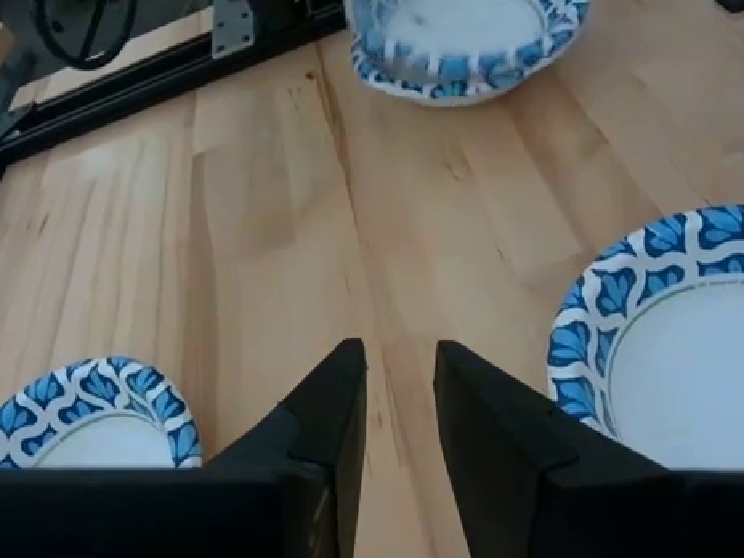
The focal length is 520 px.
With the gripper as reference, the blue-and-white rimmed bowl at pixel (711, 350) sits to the right.
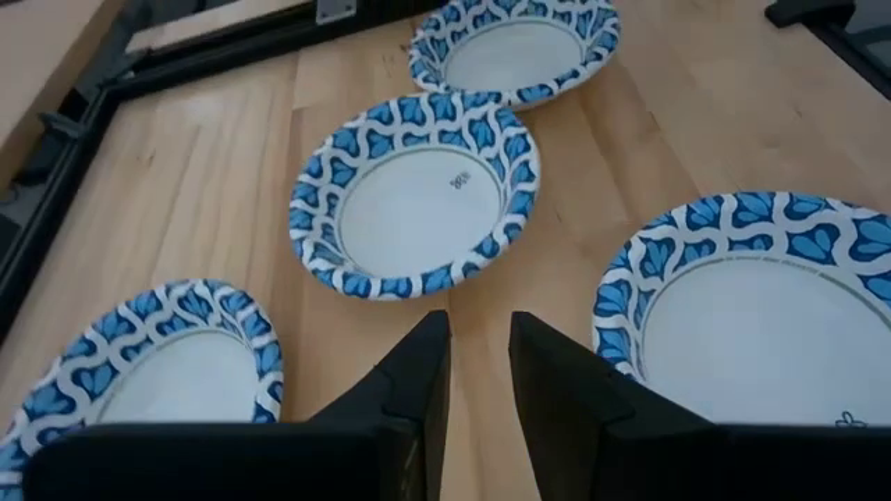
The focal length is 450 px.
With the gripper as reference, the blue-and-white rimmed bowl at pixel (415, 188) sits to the left.
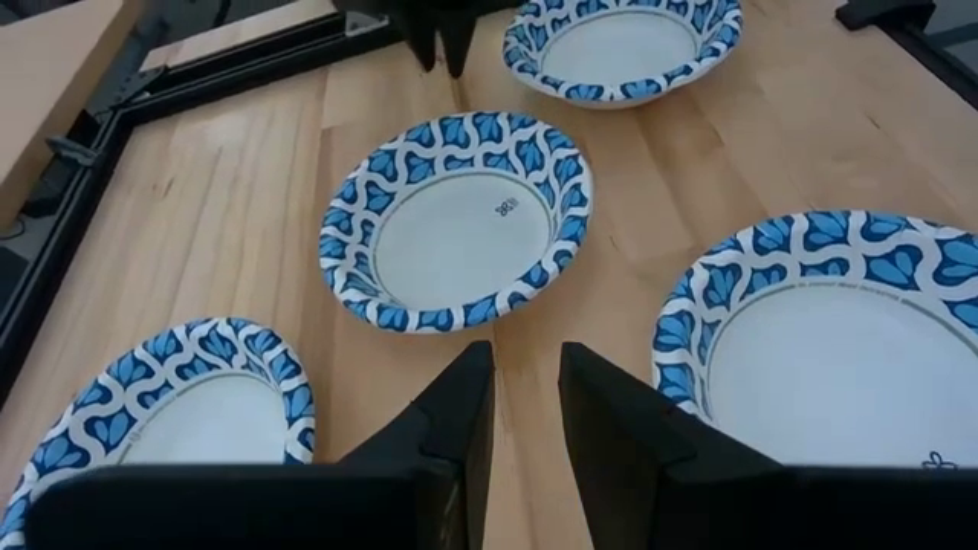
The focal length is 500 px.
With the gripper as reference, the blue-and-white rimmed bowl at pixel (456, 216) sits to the left.
